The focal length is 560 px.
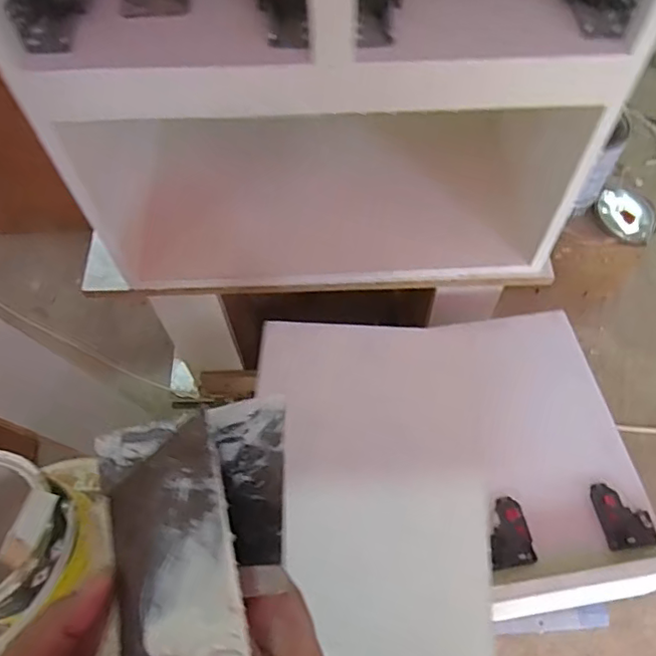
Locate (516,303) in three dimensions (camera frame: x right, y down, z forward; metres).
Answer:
(0.489, -0.060, 1.436)

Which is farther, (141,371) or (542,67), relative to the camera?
(141,371)

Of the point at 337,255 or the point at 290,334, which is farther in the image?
the point at 337,255

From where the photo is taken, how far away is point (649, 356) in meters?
1.382

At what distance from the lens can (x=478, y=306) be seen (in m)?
1.025

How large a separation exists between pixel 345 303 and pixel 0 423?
2.532ft

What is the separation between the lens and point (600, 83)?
0.604 meters

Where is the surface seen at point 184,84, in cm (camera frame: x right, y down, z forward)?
(-15.1, -25.6, 62.1)

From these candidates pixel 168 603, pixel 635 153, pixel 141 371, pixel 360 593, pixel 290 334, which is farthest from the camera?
pixel 635 153

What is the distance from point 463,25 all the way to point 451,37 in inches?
0.74

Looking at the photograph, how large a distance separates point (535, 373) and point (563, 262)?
61.7 cm

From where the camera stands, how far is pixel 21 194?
1.471 metres

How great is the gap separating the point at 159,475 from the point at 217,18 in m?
0.530

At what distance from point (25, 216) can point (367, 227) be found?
0.945m

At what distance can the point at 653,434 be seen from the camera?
1269 millimetres

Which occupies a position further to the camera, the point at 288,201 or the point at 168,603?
the point at 288,201

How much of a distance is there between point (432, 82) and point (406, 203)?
17.61 inches

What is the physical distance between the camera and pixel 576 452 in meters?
0.762

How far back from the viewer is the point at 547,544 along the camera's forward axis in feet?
2.333

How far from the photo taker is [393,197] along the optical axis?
41.17 inches

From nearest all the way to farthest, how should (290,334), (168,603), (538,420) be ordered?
1. (168,603)
2. (290,334)
3. (538,420)

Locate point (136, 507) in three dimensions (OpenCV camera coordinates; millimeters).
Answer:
(-98, 93, 290)

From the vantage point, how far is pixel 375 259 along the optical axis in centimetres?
108.6
